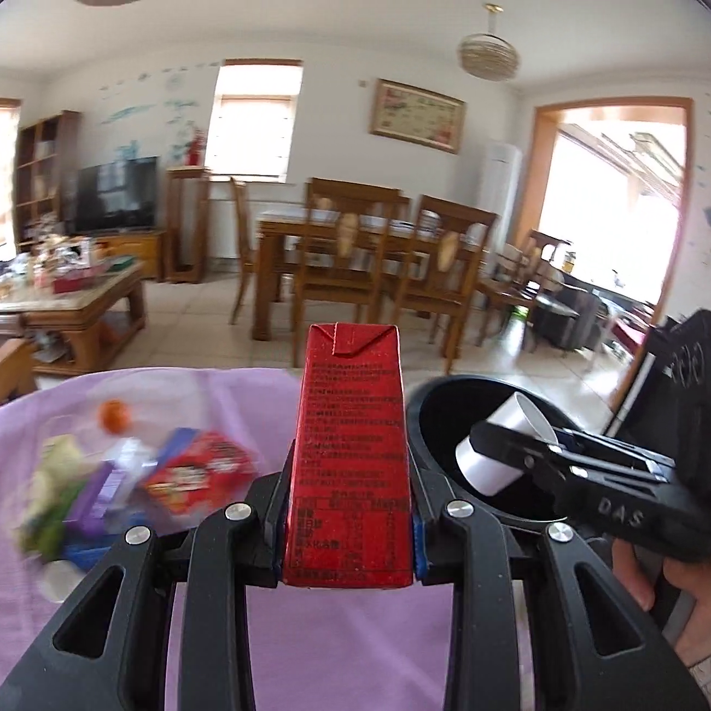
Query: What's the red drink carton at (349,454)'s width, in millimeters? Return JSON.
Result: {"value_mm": 31}
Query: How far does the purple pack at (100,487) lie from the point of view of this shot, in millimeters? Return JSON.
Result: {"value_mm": 194}
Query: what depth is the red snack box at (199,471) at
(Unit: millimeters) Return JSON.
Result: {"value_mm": 237}
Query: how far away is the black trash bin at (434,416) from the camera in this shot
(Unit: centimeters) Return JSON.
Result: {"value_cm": 42.6}
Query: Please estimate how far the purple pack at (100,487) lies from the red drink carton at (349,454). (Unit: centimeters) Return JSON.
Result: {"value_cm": 22.9}
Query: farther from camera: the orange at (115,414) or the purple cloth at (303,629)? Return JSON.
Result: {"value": "orange"}
